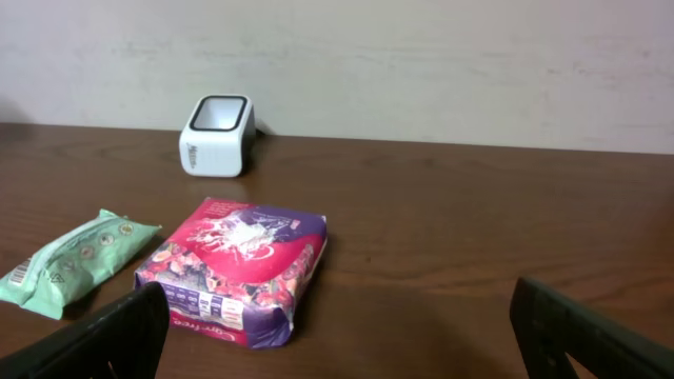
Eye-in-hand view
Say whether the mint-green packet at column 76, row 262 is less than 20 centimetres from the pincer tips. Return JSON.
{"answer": false}
